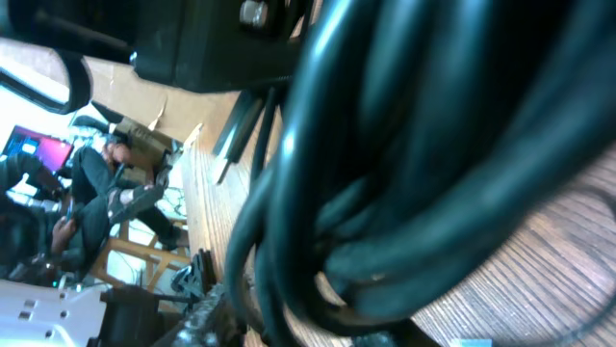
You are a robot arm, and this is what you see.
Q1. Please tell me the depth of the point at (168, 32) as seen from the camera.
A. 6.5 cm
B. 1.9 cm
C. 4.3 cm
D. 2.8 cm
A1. A.

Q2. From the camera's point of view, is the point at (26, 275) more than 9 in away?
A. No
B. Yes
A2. B.

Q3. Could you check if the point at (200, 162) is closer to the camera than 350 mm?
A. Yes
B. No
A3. B.

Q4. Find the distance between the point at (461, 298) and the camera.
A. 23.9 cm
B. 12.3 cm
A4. A.

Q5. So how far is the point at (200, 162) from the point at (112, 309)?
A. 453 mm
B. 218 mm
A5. A.

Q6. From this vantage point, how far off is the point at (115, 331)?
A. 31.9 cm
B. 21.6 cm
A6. A.

